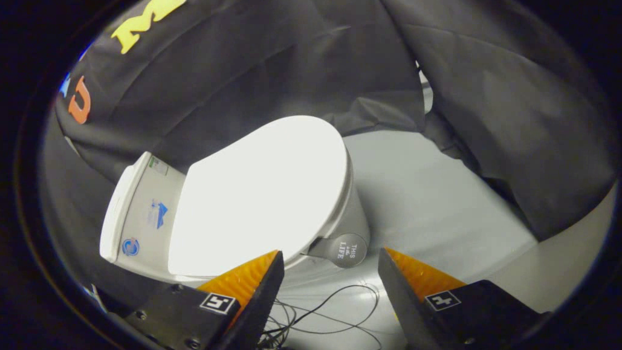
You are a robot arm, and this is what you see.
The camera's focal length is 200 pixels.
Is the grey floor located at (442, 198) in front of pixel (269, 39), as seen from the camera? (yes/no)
Yes.
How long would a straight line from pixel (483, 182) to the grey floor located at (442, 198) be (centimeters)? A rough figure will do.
18 cm.
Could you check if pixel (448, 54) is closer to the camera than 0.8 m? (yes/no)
Yes.
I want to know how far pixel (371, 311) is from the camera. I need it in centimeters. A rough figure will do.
38 cm.
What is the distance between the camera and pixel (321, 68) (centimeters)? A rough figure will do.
76 cm.
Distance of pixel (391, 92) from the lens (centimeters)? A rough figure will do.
77 cm.
